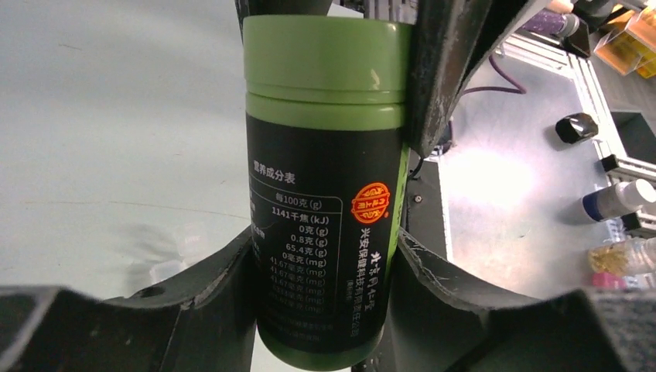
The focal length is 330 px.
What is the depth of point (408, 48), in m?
0.08
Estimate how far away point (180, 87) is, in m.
0.43
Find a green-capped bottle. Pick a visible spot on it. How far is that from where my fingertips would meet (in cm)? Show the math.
Where the fingertips would meet: at (326, 229), depth ≈ 14.9 cm
Green-capped bottle: at (325, 194), depth ≈ 8.4 cm
Ahead = object depth - fingertip depth = 8.4 - 14.9 = -6.5 cm
Right of the fingertips ≈ 0.0 cm
Down from the fingertips ≈ -1.7 cm
Distance = sqrt(ahead^2 + right^2 + down^2) = sqrt((-6.5)^2 + 0.0^2 + (-1.7)^2) = 6.7 cm
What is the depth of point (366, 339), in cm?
10.9
